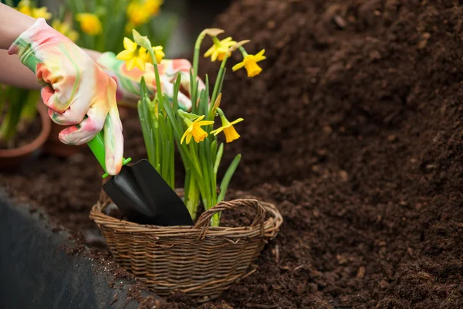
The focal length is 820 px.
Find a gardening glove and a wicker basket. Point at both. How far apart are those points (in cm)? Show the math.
Gardening glove: pixel (73, 89), depth ≈ 97.2 cm
Wicker basket: pixel (189, 249), depth ≈ 101.4 cm
Offset in the image plane ≈ 23.7 cm
Depth offset = 101.4 − 97.2 = 4.2 cm
Straight-line distance = √(offset in the image plane² + depth offset²) = √(23.7² + 4.2²) = 24.1 cm
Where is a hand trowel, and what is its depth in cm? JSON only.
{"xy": [142, 191], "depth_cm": 103.7}
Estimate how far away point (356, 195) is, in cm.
124.4
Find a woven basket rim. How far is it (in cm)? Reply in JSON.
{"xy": [177, 230], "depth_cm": 99.3}
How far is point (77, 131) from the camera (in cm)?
98.9
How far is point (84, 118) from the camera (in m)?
1.00
